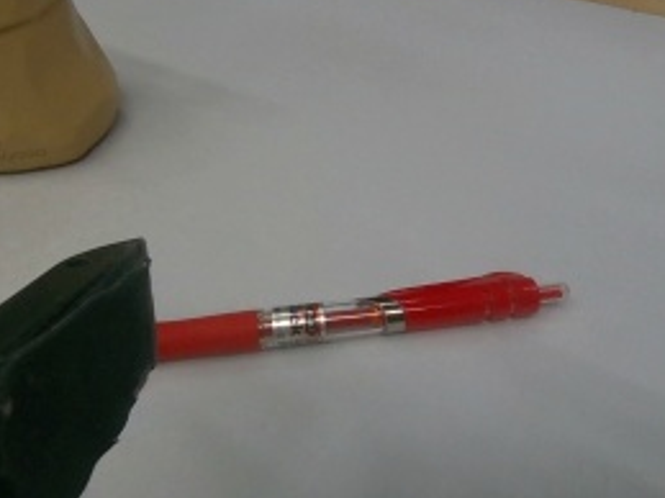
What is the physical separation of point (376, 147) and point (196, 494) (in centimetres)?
15.3

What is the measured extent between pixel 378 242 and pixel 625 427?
0.096 metres

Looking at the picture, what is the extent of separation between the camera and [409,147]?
240mm

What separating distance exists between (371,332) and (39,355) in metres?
0.116

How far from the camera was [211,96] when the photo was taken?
276mm

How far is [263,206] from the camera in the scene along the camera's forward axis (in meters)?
0.217

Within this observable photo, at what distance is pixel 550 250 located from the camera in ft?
0.633

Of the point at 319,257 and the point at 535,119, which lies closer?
the point at 319,257

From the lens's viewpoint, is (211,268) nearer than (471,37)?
Yes

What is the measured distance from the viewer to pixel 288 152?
240mm

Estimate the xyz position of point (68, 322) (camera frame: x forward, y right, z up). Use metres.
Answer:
(0.068, -0.031, -0.009)

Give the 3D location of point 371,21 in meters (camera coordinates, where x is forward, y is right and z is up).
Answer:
(0.331, 0.024, 0.137)

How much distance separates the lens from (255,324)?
166 mm

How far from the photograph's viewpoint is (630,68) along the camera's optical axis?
0.918 feet

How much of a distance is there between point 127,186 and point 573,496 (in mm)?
191

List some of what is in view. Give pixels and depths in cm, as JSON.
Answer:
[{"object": "red pen", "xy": [350, 314], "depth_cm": 16.9}]

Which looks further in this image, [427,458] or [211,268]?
[211,268]

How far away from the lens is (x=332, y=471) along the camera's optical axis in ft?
0.474
